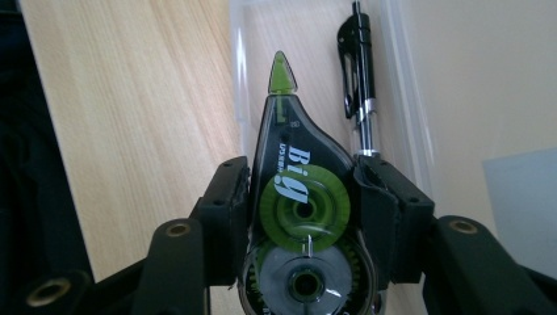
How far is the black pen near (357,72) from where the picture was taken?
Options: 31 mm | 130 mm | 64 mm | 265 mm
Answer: 130 mm
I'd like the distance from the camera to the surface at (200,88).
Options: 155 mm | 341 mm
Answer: 155 mm
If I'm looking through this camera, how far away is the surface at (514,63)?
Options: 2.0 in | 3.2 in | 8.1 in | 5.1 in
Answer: 5.1 in
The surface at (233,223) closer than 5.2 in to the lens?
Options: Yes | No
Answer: Yes
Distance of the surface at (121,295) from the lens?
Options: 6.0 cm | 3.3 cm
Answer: 6.0 cm
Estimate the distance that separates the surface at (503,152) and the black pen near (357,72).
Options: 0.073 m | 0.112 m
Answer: 0.073 m
